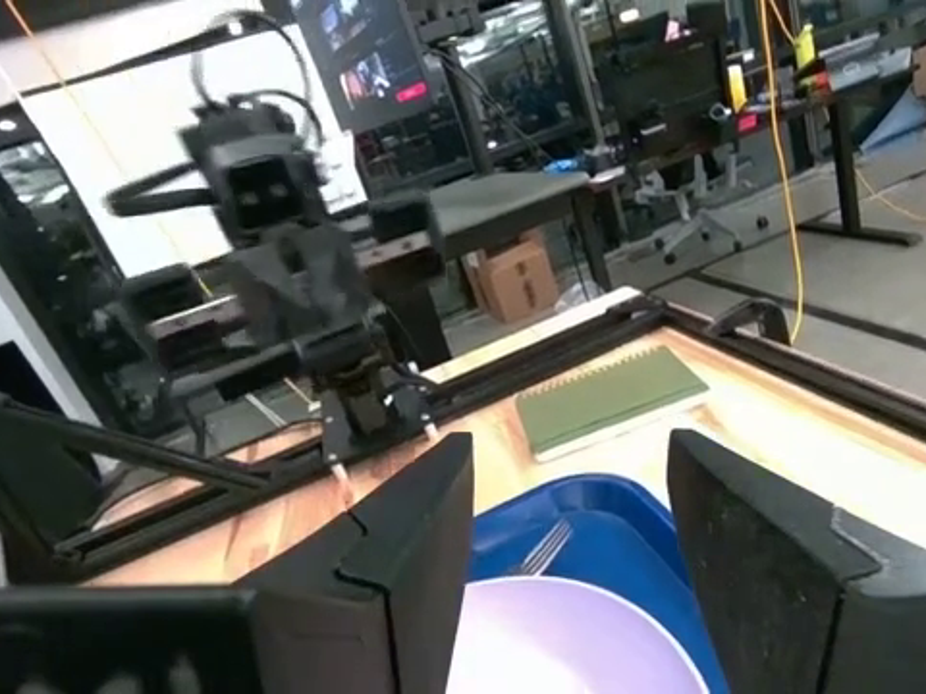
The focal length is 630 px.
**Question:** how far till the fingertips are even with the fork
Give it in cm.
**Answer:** Still 27.8 centimeters.

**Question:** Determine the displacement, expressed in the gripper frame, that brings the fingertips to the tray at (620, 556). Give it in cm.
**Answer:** The fingertips need to go 5.9 centimeters to the right, 23.7 centimeters down and 26.3 centimeters forward.

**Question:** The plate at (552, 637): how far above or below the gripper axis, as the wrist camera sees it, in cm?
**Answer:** 23.8 centimeters down in the tool frame.

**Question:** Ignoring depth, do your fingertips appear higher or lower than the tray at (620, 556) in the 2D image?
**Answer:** In the 2D image, the fingertips appear higher than the tray at (620, 556).

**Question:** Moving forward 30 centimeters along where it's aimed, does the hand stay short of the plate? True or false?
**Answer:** False

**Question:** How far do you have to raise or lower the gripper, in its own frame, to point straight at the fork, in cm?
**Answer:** 24.2 centimeters down relative to the gripper axis.

